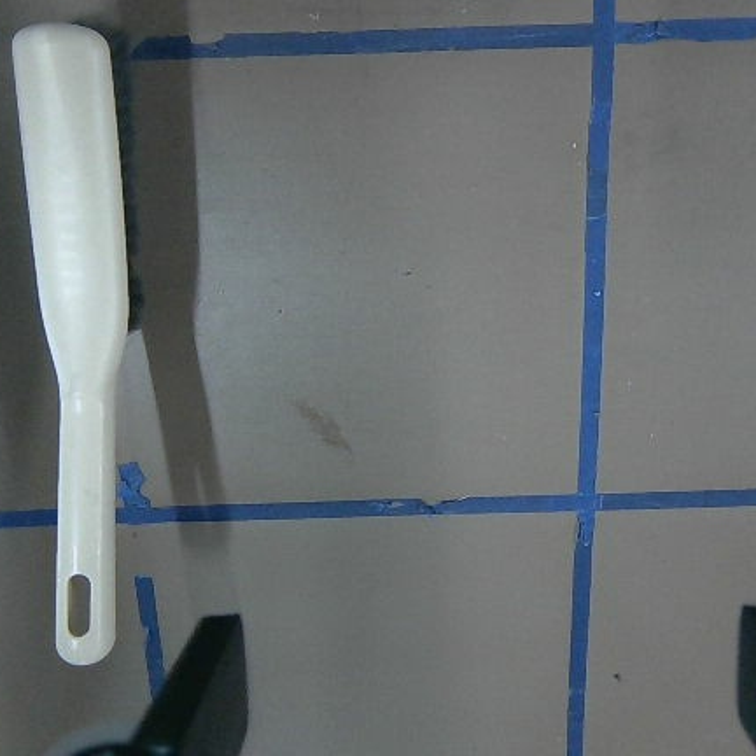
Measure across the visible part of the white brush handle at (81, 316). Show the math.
True size ≈ 26.7 cm
Edge pixels: (60, 25), (106, 653)
Apparent size = √((106 − 60)² + (653 − 25)²) = 630 px
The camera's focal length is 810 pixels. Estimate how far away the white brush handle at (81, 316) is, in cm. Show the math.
Depth = focal length × true size ÷ apparent size = 810 × 26.7 ÷ 630 = 34.3 cm
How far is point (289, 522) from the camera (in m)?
0.445
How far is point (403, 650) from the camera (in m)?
0.468
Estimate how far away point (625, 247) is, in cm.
40.2
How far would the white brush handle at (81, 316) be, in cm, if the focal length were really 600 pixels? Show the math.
Depth = focal length × true size ÷ apparent size = 600 × 26.7 ÷ 630 = 25.4 cm
